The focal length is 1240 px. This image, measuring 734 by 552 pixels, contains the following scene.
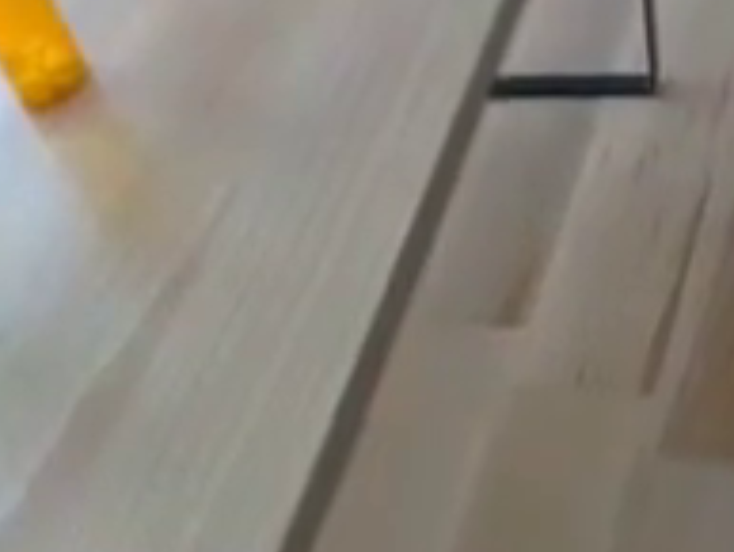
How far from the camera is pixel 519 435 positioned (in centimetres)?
41.2

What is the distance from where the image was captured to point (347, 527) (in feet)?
1.32

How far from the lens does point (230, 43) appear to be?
1.135 ft

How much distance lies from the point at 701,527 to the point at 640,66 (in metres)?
0.21

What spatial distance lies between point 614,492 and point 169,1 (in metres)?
0.20

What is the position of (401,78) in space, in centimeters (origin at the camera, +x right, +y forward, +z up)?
(0.7, 31.6, 4.7)

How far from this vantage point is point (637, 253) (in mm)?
454

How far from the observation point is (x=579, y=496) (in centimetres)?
39.2

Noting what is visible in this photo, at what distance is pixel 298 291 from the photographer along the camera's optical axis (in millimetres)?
275

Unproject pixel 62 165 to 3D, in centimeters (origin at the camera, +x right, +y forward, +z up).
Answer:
(-8.2, 32.9, 3.0)

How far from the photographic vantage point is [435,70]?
314 mm

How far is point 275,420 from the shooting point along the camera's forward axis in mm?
251

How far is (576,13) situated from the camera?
54.9cm

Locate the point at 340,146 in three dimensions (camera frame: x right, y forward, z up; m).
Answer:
(-0.008, 0.305, 0.030)
